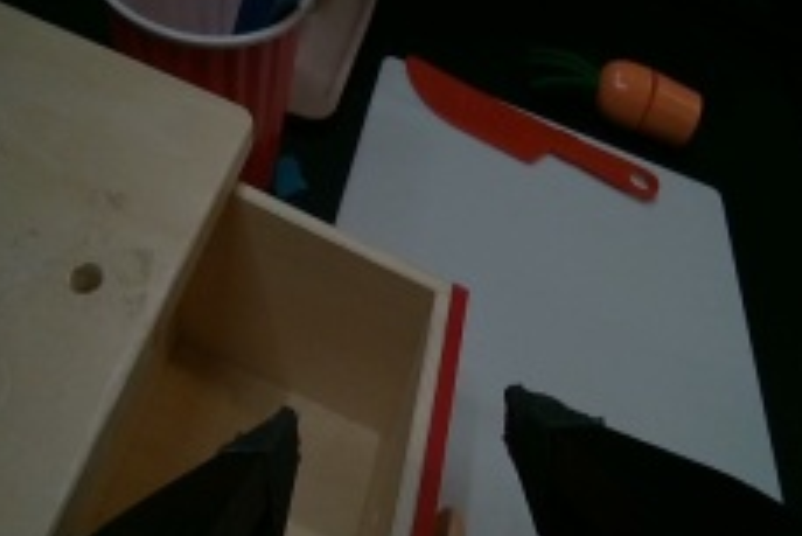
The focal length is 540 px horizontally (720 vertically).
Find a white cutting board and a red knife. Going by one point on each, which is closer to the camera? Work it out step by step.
White cutting board: at (590, 296), depth ≈ 32.9 cm
Red knife: at (513, 131), depth ≈ 38.5 cm
Depths: 32.9 < 38.5
Closer to the camera: white cutting board
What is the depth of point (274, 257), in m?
0.199
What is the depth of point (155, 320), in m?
0.147
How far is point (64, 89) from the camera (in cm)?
17.8
